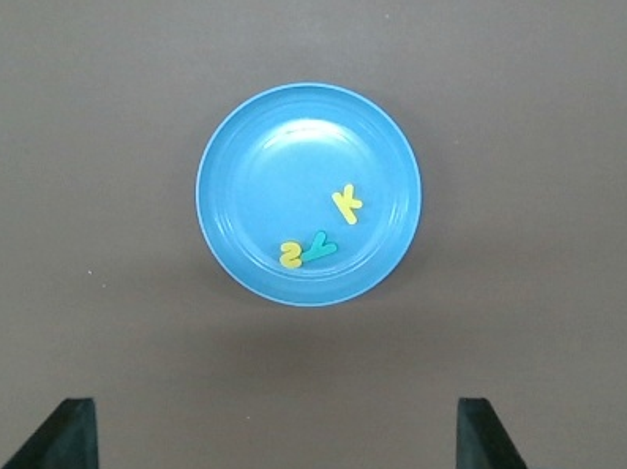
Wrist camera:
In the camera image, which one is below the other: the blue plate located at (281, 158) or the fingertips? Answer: The fingertips
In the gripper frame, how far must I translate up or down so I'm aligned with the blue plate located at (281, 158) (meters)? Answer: Up 0.048 m
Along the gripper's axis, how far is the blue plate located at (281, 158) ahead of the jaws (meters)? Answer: 0.395 m
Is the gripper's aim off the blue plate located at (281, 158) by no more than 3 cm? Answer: No
